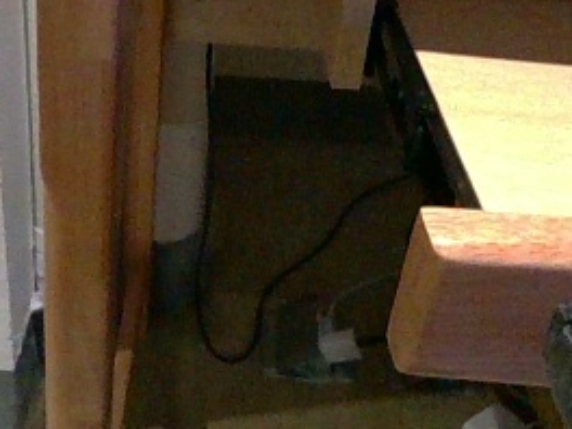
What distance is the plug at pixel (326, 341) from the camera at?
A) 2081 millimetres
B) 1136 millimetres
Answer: B) 1136 millimetres
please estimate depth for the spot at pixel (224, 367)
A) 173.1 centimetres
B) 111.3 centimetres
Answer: B) 111.3 centimetres
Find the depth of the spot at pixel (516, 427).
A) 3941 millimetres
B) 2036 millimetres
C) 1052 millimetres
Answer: C) 1052 millimetres
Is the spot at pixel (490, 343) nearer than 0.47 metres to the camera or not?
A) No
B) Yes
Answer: B) Yes
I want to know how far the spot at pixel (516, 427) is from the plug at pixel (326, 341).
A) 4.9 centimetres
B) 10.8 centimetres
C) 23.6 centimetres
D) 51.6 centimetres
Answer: C) 23.6 centimetres
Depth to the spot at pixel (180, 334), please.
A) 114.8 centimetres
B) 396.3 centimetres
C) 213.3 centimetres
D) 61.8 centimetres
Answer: A) 114.8 centimetres
